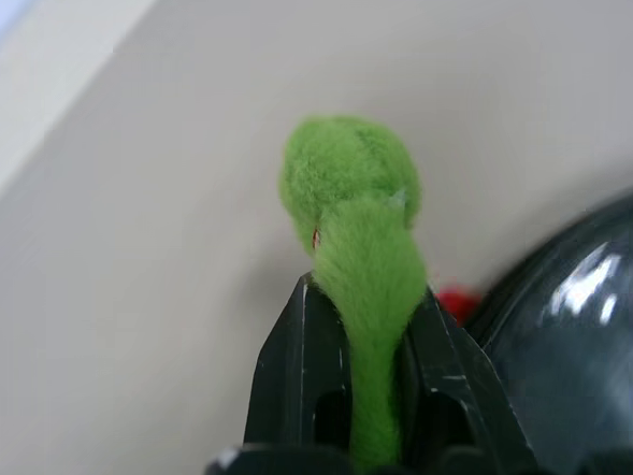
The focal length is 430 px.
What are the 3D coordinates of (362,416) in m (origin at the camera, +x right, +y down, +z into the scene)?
(0.007, 0.028, 0.065)

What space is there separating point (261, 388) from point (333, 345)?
1.2 centimetres

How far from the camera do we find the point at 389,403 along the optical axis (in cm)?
6.7

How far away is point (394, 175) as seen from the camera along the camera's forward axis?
0.08 m

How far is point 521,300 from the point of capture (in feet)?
0.42

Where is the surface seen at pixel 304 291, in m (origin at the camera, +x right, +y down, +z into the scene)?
(-0.002, 0.010, 0.076)

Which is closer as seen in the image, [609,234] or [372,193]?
[372,193]

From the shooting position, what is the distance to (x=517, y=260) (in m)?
0.14

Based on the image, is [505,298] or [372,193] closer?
[372,193]

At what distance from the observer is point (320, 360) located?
0.06 meters

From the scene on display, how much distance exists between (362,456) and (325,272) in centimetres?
3.0

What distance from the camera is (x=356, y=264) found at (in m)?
0.07

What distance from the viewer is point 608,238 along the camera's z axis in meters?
0.13

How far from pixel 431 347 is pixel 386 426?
0.047 ft

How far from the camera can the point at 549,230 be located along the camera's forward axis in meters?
0.14

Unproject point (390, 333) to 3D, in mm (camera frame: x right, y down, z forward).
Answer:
(12, 16, 69)

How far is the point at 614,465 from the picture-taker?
0.171 feet

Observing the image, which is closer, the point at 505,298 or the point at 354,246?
the point at 354,246
